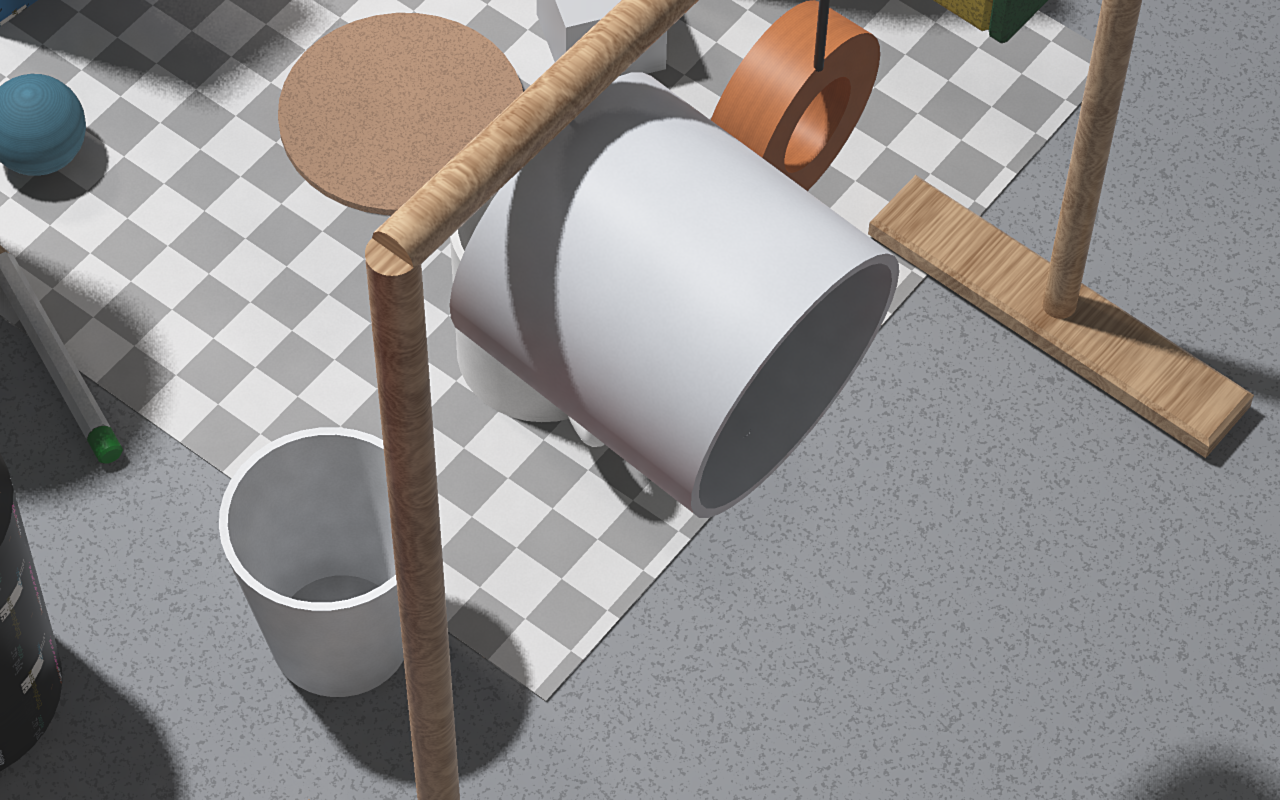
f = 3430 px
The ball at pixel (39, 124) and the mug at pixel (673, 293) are 0.56 m apart.
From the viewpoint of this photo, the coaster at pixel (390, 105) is 1.37 m away.
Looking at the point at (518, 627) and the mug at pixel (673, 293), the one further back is the point at (518, 627).
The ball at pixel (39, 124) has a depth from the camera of 1.32 m.
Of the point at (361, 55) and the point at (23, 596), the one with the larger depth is the point at (361, 55).
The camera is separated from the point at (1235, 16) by 1.41 m.
